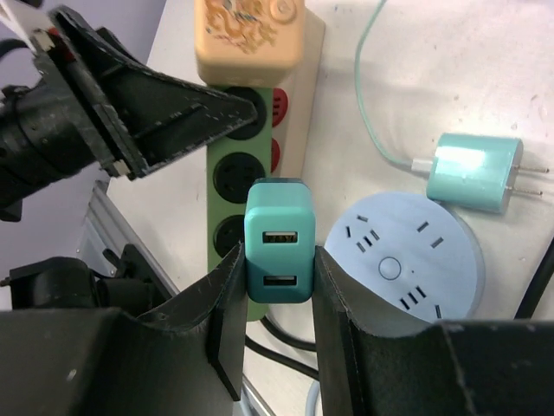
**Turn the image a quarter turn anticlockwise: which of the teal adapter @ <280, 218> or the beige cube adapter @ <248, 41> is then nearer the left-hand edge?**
the beige cube adapter

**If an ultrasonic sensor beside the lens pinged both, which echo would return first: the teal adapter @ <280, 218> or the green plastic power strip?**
the teal adapter

